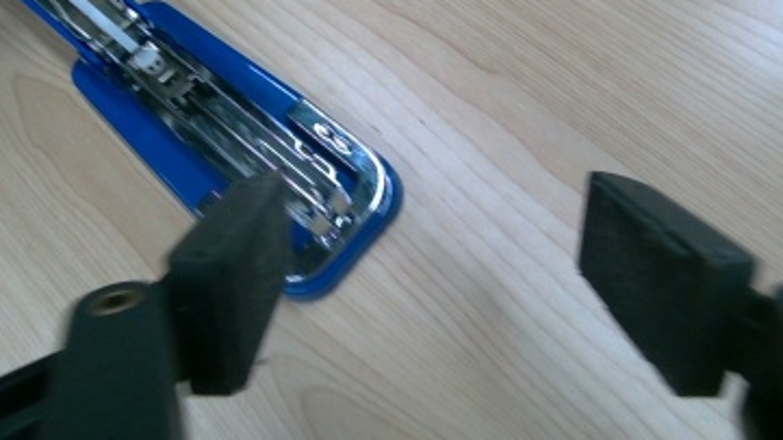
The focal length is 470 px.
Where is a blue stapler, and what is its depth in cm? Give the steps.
Pixel: (215, 122)
Edges: (116, 128), (202, 28)
Apparent span = sqrt((202 - 116)^2 + (128 - 28)^2) = 132 px
Actual span: about 4.9 cm
Distance = focal length * actual span / apparent span = 470 * 4.9 / 132 = 17.4 cm
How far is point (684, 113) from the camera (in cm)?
17.3
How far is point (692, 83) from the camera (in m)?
0.177
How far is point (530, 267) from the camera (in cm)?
15.9
